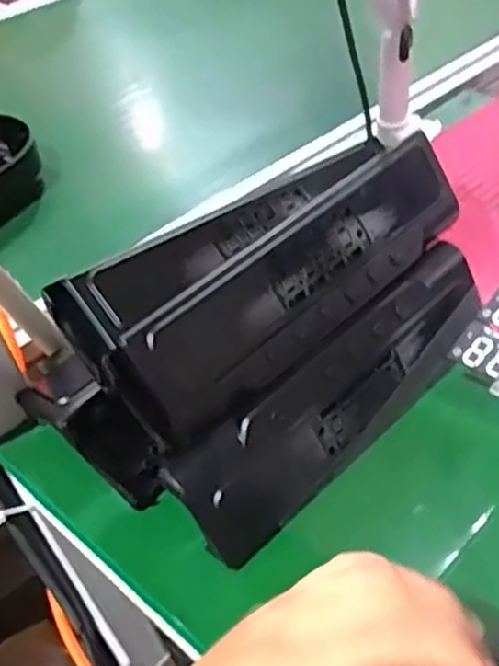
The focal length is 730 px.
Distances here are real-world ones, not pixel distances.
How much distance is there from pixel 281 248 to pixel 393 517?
16.6 centimetres

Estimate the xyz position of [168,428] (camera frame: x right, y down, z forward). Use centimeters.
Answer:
(-4.1, 5.0, 38.4)

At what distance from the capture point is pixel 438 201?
0.475 metres

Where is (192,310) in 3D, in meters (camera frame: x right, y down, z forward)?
(-0.028, -0.011, 0.387)

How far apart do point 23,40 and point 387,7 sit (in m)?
0.677

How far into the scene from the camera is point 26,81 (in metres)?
1.156

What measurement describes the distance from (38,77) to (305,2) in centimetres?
49.1

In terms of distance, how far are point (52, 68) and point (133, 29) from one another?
0.458 feet

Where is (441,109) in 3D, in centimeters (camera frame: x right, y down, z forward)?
(19.8, -22.7, 75.9)

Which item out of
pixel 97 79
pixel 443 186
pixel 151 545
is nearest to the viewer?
pixel 151 545

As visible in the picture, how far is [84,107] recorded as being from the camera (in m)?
1.242

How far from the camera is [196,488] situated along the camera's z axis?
382 millimetres

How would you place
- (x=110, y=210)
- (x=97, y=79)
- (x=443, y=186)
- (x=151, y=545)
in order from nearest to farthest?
1. (x=151, y=545)
2. (x=443, y=186)
3. (x=110, y=210)
4. (x=97, y=79)

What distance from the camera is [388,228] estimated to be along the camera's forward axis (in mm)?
455

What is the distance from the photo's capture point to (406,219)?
1.515 feet

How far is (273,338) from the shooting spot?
40.8 centimetres

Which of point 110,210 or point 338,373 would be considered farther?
point 110,210

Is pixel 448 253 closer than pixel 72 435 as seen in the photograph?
No

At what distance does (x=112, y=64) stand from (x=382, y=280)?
90.7 cm

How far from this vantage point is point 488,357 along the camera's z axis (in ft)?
1.427

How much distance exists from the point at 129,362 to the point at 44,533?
244 millimetres

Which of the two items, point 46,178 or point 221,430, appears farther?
point 46,178

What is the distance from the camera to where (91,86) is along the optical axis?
48.35 inches
